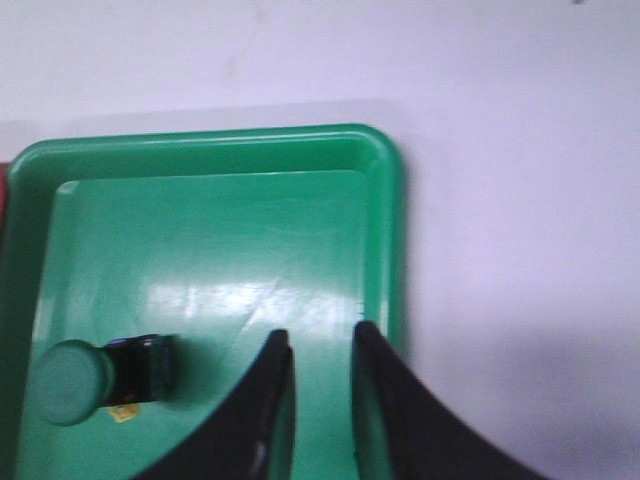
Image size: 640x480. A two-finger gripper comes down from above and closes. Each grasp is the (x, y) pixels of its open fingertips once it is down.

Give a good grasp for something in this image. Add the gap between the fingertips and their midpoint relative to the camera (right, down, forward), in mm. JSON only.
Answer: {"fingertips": [[102, 317], [108, 438]], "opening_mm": 60, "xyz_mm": [-108, 76, 254]}

